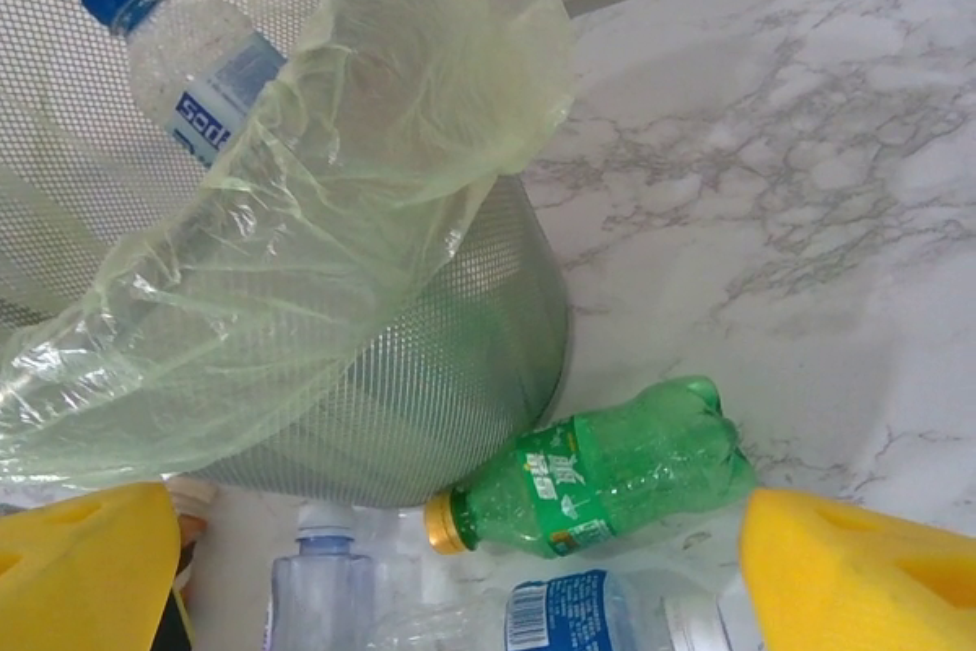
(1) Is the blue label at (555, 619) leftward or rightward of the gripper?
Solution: right
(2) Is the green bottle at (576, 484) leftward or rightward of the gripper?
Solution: right
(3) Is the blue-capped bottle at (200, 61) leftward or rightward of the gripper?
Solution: left
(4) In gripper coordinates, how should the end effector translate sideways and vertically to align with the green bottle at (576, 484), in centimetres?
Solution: 5.4 right; 13.8 down
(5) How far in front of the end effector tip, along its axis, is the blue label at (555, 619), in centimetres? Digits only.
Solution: 11.5
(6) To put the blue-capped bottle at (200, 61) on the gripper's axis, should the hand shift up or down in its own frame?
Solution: up
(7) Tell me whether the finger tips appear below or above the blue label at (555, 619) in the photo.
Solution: above
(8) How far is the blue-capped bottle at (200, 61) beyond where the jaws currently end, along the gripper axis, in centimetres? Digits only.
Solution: 23.2
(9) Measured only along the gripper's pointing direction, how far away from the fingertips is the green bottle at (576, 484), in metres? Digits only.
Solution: 0.157
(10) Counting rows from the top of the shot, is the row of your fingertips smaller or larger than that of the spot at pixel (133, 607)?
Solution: smaller
